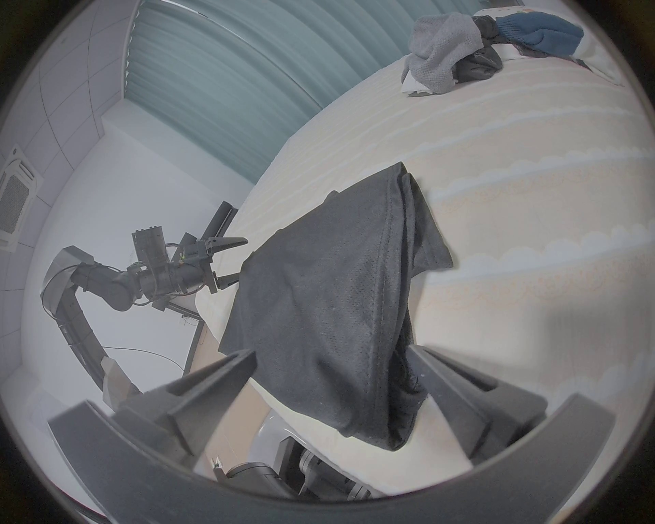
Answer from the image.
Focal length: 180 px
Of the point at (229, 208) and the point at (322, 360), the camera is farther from the point at (229, 208).
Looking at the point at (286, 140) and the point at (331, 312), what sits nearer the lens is the point at (331, 312).
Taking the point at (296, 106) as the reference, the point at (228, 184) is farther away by ninety-three centimetres.
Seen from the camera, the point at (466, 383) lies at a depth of five centimetres.
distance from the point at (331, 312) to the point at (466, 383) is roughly nine centimetres
